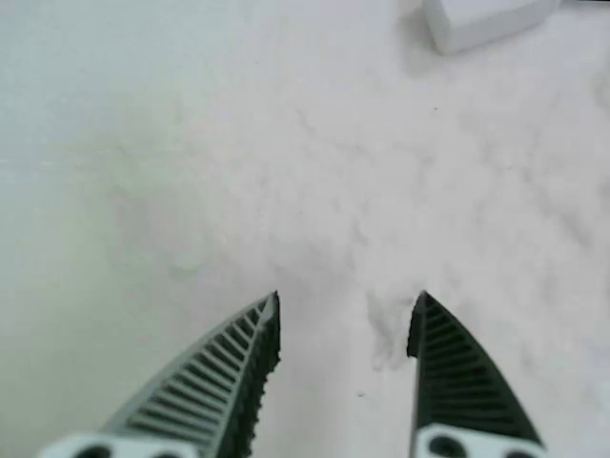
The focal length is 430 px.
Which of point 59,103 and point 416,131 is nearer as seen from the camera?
point 416,131

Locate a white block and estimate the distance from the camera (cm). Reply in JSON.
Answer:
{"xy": [481, 19], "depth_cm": 16.5}

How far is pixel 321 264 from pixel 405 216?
0.04 m

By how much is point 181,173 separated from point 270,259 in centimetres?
5.9

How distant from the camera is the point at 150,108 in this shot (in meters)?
0.21

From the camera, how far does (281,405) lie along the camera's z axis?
171 millimetres

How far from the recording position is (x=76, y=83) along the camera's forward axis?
0.22 m

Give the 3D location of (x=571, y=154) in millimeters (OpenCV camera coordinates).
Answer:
(103, -29, 168)

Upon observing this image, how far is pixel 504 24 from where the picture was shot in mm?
171

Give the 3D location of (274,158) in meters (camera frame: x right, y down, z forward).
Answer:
(-0.014, -0.031, 0.191)

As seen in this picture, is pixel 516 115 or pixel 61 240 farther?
pixel 61 240

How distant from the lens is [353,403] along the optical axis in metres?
0.17

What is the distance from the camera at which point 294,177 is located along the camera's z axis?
188mm

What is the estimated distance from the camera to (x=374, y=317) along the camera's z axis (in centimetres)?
17.1

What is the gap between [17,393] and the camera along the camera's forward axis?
0.631 ft

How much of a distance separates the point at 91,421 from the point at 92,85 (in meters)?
0.16

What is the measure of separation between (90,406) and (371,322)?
4.94 inches
